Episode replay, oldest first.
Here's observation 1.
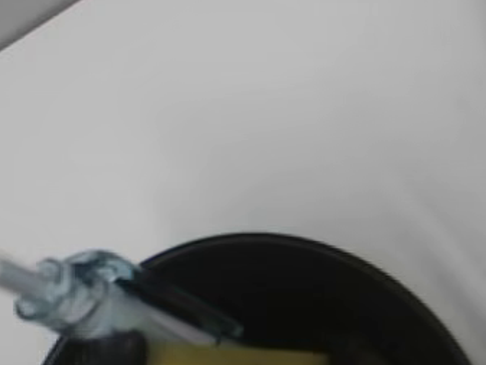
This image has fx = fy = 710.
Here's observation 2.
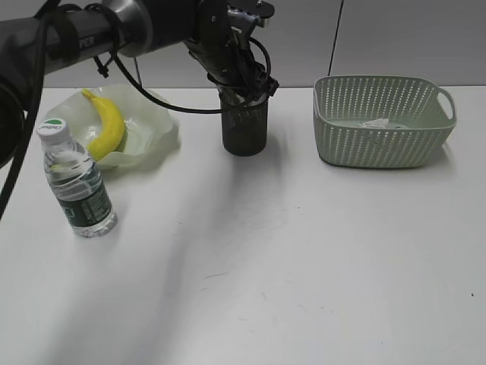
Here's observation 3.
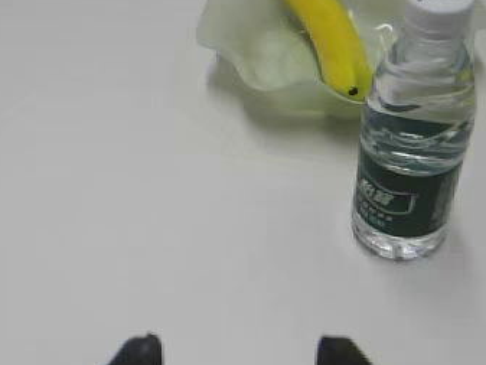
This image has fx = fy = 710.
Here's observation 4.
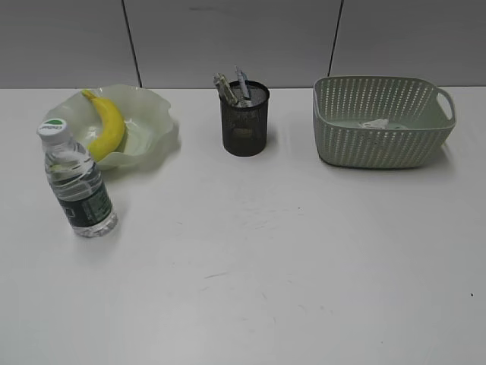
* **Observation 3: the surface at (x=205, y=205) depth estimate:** 47.6cm
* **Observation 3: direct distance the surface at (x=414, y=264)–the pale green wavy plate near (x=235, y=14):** 26.5cm
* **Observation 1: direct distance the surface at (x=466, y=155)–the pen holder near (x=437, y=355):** 12.5cm
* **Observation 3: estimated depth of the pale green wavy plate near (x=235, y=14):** 58.9cm
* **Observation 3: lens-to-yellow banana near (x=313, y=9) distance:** 56.7cm
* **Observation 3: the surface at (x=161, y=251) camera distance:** 44.9cm
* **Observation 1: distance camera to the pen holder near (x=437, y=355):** 13.2cm
